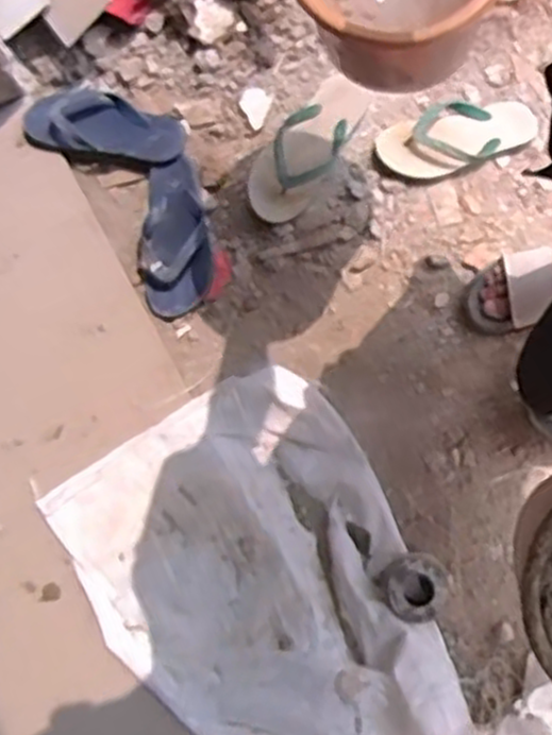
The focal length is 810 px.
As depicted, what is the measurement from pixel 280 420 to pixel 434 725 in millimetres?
441

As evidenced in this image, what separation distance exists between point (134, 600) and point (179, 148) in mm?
667

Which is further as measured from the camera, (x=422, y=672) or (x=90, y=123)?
(x=90, y=123)

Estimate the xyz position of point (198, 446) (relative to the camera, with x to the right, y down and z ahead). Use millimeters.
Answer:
(-109, 109, 1193)

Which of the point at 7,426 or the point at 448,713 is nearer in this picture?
the point at 448,713

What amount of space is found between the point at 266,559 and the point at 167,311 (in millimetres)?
386

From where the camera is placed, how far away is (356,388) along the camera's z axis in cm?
120.5

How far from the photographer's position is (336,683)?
1105 millimetres

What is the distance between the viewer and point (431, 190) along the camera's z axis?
1226 mm

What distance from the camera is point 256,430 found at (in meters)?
1.20

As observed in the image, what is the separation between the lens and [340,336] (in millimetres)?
1223

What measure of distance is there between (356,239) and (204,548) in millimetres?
501

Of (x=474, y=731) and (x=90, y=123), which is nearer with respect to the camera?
(x=474, y=731)

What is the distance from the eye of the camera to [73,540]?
1204 mm

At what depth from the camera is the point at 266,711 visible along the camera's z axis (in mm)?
1124

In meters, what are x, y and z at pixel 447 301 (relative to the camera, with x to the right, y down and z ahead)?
(0.258, -0.101, 1.196)

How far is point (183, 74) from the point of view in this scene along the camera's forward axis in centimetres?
128.0

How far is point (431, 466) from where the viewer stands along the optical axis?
1.17 meters

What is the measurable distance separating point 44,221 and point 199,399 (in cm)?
38.8

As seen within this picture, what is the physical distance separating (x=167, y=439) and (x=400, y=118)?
1.989 ft

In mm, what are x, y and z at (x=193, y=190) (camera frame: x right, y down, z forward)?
(-131, -282, 1267)
